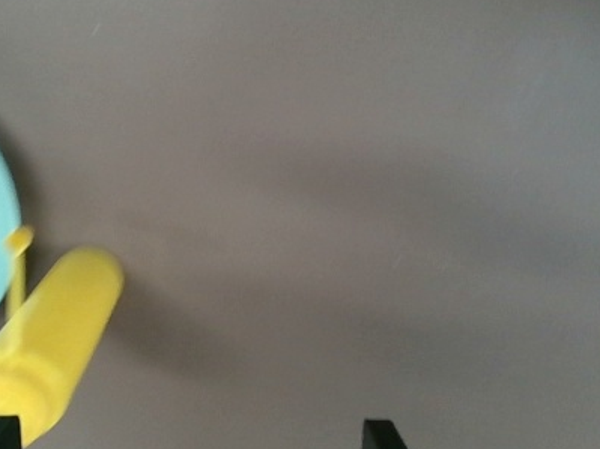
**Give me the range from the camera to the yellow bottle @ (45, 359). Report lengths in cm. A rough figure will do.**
26 cm

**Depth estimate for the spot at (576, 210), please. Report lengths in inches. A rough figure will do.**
16 in

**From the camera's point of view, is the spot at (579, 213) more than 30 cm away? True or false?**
true

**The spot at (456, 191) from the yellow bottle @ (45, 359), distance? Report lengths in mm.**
268 mm

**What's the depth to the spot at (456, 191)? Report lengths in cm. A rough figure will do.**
39 cm

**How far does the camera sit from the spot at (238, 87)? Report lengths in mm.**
356 mm

